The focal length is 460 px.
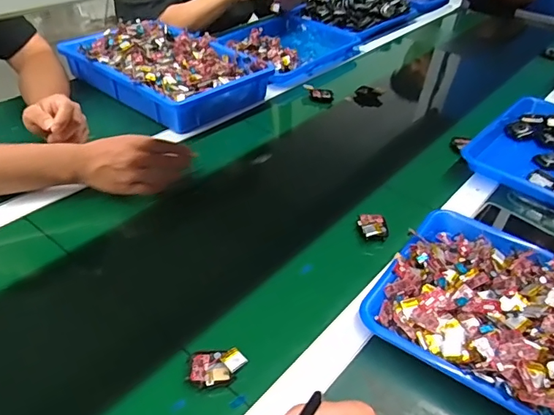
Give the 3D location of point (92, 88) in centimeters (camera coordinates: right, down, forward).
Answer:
(-35.2, -22.6, 89.2)

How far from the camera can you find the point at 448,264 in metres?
0.548

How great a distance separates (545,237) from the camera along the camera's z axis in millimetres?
648

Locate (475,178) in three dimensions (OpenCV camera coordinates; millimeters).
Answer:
(306, -43, 730)

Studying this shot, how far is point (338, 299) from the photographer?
51.9 cm

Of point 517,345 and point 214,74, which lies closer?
point 517,345

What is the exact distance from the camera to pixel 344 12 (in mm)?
1249

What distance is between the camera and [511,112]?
889mm

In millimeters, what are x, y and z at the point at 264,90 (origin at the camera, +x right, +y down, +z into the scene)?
(-23, -216, 882)

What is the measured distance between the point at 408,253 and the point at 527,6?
1604mm

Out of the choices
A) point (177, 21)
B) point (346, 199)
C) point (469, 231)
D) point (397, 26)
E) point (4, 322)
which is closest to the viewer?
point (469, 231)

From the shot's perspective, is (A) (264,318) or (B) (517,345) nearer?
(B) (517,345)

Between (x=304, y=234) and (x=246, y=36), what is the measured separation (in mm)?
1138

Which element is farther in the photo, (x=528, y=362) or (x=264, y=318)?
(x=264, y=318)

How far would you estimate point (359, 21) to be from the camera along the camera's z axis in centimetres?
123.5

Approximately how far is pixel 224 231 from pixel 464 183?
1.140 meters

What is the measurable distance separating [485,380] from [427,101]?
140.1cm

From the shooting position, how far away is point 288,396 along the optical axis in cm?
53.8

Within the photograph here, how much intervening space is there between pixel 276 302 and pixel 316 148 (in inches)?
59.48

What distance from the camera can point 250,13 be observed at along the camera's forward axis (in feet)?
4.598

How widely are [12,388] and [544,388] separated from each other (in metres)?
0.808

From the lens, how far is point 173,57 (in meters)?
0.918

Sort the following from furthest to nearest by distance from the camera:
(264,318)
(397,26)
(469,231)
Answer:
1. (397,26)
2. (469,231)
3. (264,318)
